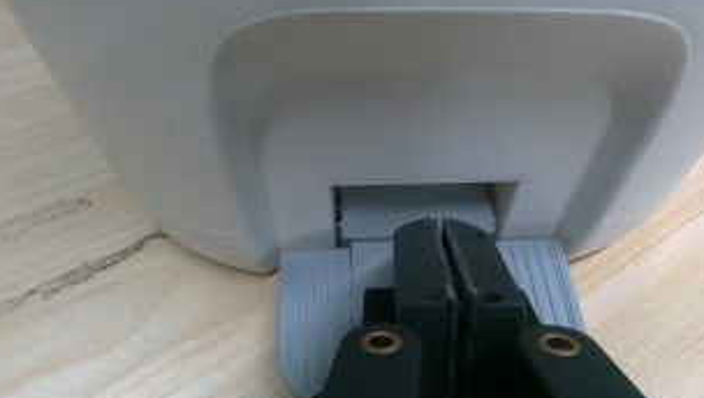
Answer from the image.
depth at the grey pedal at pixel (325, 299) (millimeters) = 99
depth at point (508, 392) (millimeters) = 72
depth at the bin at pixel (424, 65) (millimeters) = 78
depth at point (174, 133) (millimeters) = 88
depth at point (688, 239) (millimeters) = 134
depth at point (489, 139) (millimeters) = 96
